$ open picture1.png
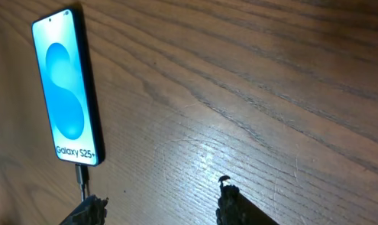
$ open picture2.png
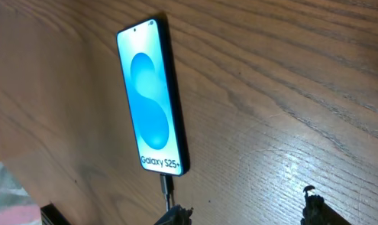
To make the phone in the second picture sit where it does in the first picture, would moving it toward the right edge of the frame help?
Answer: No
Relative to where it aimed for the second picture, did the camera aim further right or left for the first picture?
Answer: Right
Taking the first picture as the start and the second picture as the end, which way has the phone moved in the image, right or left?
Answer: Right
